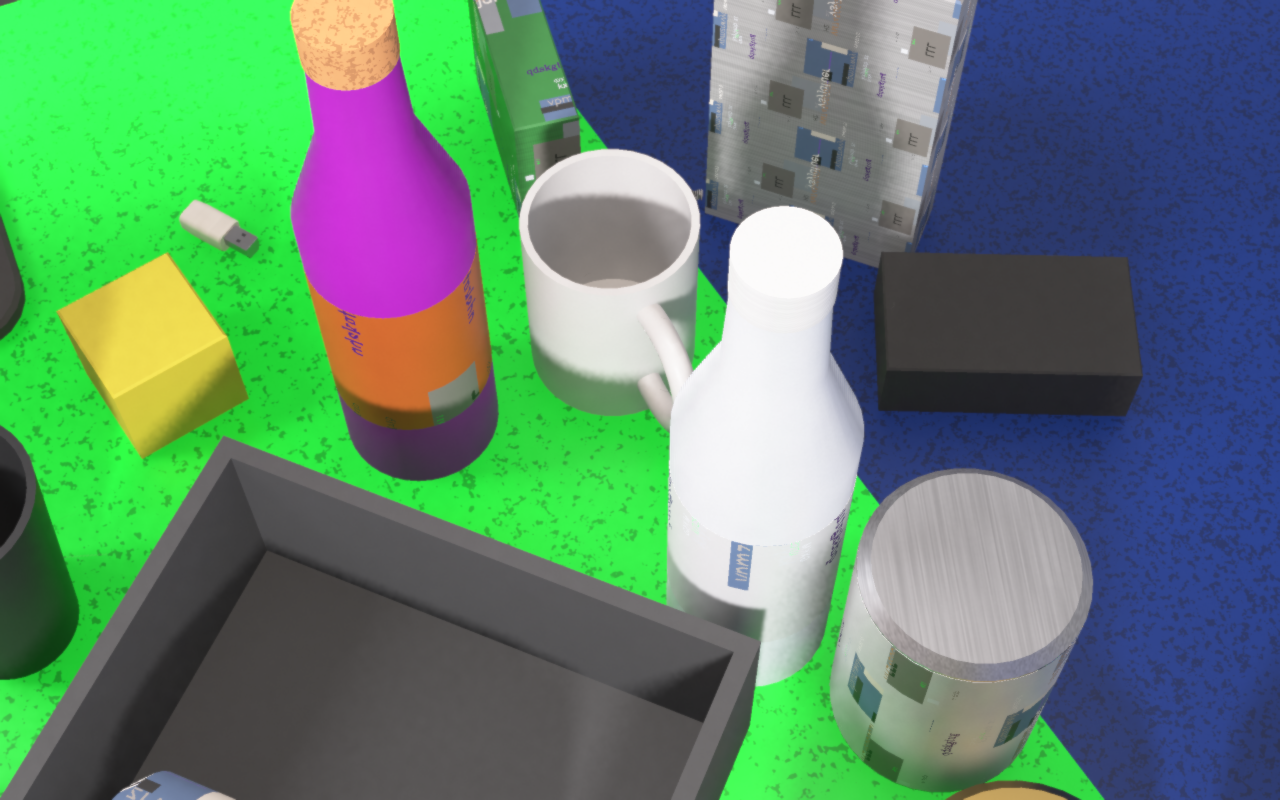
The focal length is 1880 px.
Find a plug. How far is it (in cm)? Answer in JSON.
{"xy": [217, 229], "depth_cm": 77.8}
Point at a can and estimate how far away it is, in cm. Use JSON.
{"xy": [956, 627], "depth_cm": 57.8}
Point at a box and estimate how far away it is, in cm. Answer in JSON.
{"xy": [523, 90], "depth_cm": 73.8}
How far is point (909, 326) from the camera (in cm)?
72.8
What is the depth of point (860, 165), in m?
0.729
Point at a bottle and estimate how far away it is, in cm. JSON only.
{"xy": [766, 449], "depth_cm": 55.1}
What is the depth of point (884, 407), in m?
0.742
